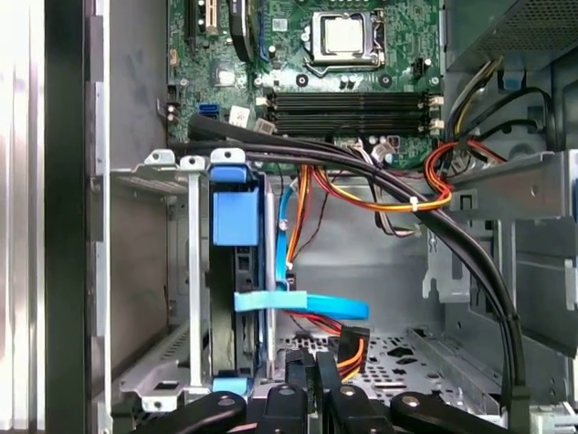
What depth does the camera see the spot at <494, 396> at in centimetres? Roughly is fine. Format: JSON
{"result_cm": 19}

I'd like to know the distance between the spot at <189, 149> and the spot at <75, 57>. Measure in centimetres. Roughly is fine. Format: JSON
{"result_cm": 11}

If I'm looking through this camera, how far away is the spot at <319, 170> in centimetres? Roughly is fine. Format: JSON
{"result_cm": 26}

How far into the scene is the spot at <75, 57>, counting from the camera in centimetres? Roughly is fine. Format: JSON
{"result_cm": 16}

is the spot at <507, 143> behind the spot at <189, 149> depth-wise
Format: JSON
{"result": true}

